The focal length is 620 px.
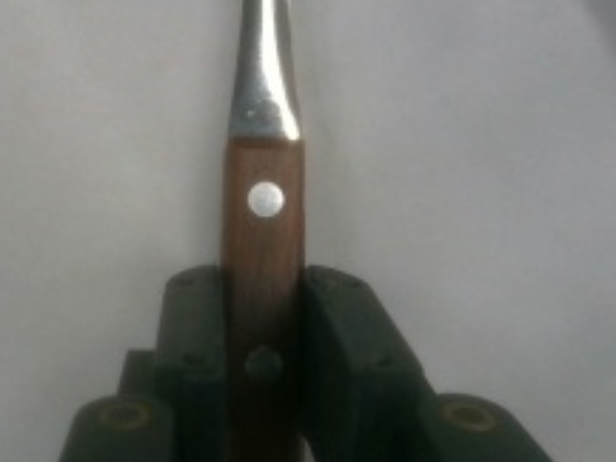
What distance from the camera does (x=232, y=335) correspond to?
88 millimetres

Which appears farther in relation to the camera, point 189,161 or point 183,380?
point 189,161

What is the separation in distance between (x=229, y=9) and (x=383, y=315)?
7.0cm

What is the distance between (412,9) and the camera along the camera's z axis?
126 millimetres

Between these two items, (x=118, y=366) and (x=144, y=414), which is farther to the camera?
(x=118, y=366)

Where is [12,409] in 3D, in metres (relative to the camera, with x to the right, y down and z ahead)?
(-0.057, 0.035, 0.111)

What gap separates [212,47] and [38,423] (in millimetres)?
80

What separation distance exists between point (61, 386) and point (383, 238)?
0.068m

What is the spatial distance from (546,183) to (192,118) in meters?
0.068

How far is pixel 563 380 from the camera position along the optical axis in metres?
0.125

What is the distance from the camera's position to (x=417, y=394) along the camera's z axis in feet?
0.232

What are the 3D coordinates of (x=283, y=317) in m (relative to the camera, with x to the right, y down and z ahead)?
(-0.004, 0.013, 0.089)

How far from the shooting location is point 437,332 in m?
0.123

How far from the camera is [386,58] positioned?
125 millimetres

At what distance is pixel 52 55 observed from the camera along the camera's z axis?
0.117m

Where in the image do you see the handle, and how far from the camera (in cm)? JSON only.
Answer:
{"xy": [260, 218], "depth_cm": 8.9}

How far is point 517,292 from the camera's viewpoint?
125mm
